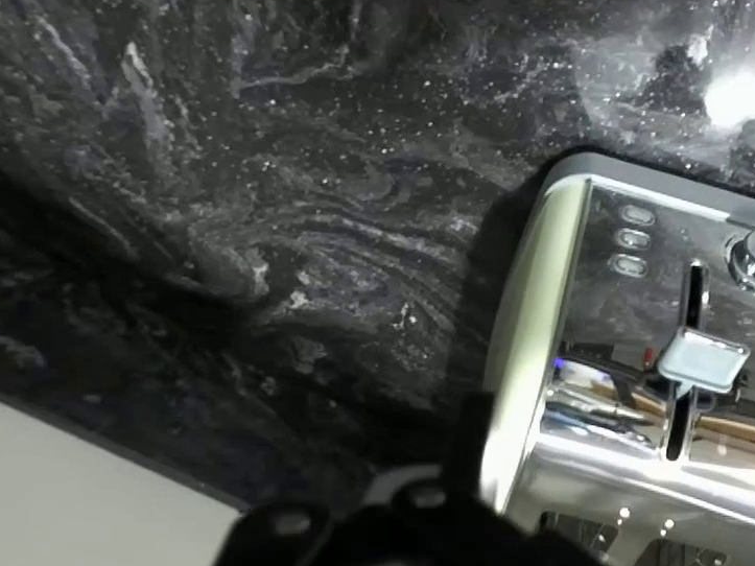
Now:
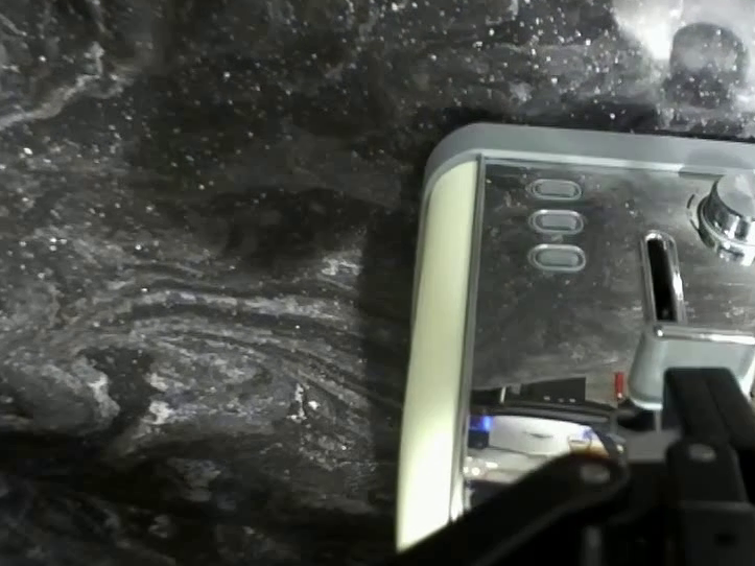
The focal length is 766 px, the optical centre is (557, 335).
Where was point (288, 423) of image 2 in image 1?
[389, 329]
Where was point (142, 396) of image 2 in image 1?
[289, 285]
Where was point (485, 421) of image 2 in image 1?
[557, 361]
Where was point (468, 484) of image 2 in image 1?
[545, 401]
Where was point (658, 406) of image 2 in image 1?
[675, 378]
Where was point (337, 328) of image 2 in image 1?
[448, 268]
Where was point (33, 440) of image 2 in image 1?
[197, 299]
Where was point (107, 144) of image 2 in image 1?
[328, 109]
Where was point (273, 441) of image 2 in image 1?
[373, 339]
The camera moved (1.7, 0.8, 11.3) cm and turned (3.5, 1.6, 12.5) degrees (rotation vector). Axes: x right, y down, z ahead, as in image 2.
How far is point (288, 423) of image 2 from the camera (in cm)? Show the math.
Same point in image 1: (389, 329)
Lens distortion: small
With the camera's turn undone = (389, 329) rotated by (-3.5, -1.6, -12.5) degrees = (374, 415)
Shift in x = 374 - 288 = 86 px
Pixels from centre = 374 - 557 = -183 px
Depth = (focal length * move right - pixels from centre * move ahead) / shift = (766 * 1.7 - (-183) * 11.3) / 86 = (1302.2 - (-2067.9)) / 86 = 3370.1 / 86 = 39.2 cm
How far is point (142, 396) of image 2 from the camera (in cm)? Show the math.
Same point in image 1: (289, 285)
Lens distortion: small
With the camera's turn undone = (289, 285) rotated by (-3.5, -1.6, -12.5) degrees = (265, 393)
Shift in x = 265 - 142 = 123 px
Pixels from centre = 265 - 557 = -292 px
Depth = (focal length * move right - pixels from centre * move ahead) / shift = (766 * 1.7 - (-292) * 11.3) / 123 = (1302.2 - (-3299.6)) / 123 = 4601.8 / 123 = 37.4 cm
